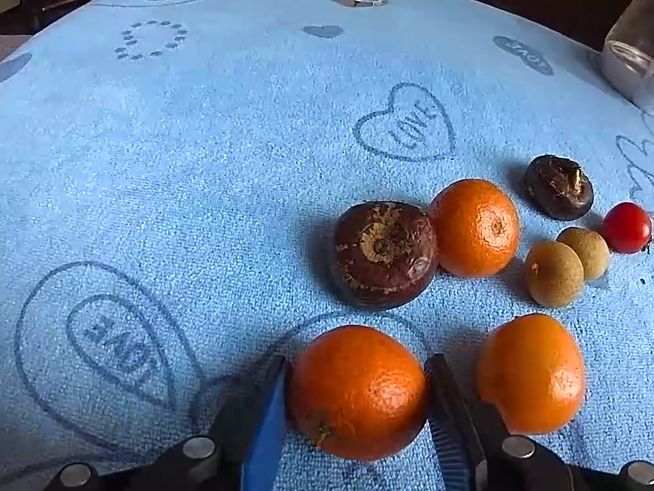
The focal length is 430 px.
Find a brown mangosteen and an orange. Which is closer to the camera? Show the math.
Brown mangosteen: pixel (383, 253), depth ≈ 14.6 cm
Orange: pixel (358, 391), depth ≈ 10.0 cm
Depths: 10.0 < 14.6
Closer to the camera: orange
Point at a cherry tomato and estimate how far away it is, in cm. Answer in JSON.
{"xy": [627, 228], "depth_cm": 19.9}
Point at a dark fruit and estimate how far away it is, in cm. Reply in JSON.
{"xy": [558, 185], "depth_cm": 20.3}
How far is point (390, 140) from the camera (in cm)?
22.3
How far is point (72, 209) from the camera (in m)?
0.149
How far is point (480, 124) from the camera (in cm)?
25.4
